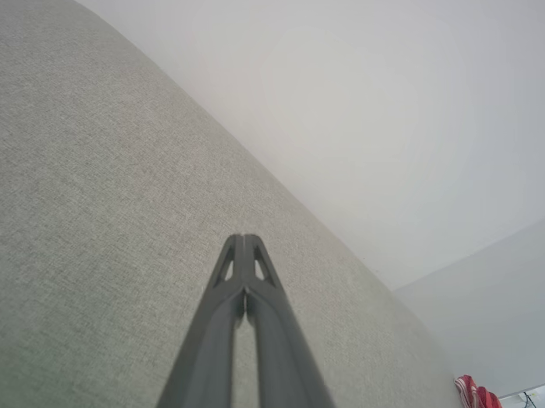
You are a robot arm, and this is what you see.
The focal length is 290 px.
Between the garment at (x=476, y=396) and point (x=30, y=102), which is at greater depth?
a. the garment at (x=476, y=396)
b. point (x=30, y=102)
a
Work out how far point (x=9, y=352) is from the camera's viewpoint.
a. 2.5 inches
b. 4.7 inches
b
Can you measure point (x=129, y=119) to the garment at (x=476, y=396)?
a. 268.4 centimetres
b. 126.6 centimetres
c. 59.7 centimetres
c
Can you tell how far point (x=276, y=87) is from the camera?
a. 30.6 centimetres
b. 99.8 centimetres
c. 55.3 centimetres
c
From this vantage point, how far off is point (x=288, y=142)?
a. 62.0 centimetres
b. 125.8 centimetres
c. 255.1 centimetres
a
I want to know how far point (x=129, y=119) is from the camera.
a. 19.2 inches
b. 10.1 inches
b
